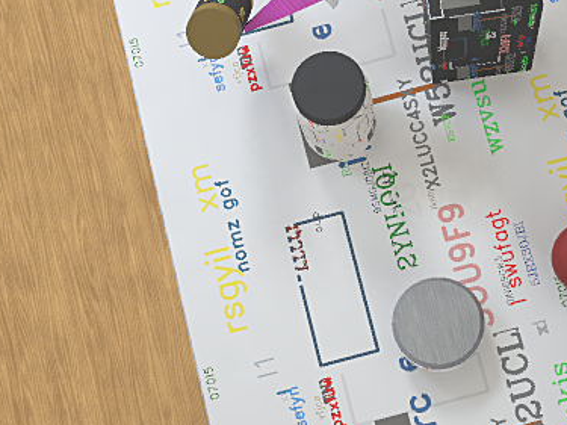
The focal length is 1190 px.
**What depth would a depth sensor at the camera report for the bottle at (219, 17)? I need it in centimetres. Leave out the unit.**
104

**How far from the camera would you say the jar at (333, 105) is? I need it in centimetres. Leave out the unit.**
105

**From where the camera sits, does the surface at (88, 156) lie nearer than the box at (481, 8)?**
No

